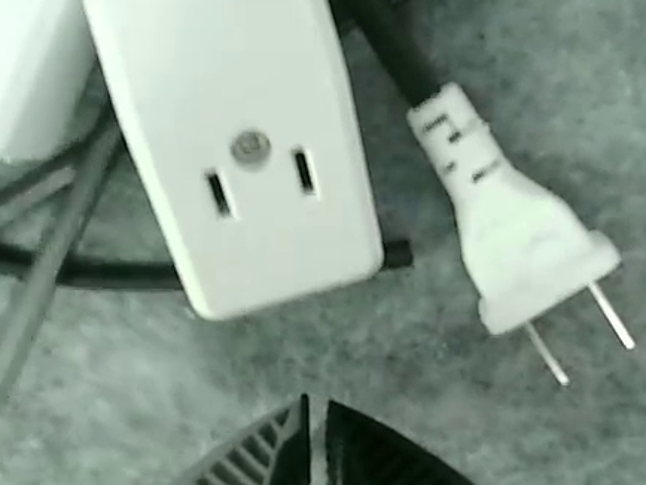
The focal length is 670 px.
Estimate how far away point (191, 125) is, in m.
0.09
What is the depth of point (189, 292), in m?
0.10
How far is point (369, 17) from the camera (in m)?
0.10
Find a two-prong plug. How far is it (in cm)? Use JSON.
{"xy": [523, 246], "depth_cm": 10.7}
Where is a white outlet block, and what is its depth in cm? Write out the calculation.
Pixel: (247, 134)
Edges: (130, 150), (350, 86)
Apparent size = sqrt((350 - 130)^2 + (150 - 86)^2) = 229 px
True size: about 3.0 cm
Distance = focal length * true size / apparent size = 670 * 3.0 / 229 = 8.8 cm
